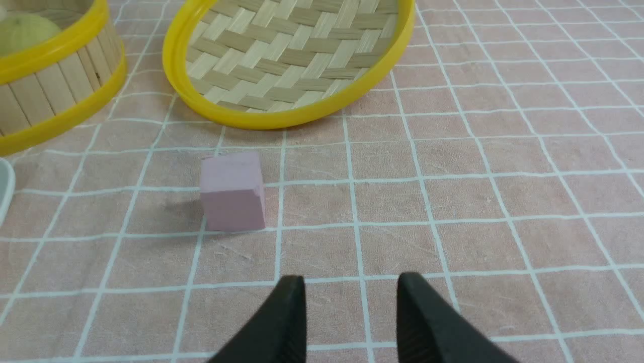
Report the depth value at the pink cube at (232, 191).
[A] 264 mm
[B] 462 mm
[A] 264 mm
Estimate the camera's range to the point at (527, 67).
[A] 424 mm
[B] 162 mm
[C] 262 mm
[A] 424 mm
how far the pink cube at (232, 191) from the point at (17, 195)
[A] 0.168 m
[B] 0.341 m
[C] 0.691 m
[A] 0.168 m
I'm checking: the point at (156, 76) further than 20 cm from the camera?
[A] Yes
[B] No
[A] Yes
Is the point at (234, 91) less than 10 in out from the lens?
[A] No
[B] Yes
[A] No
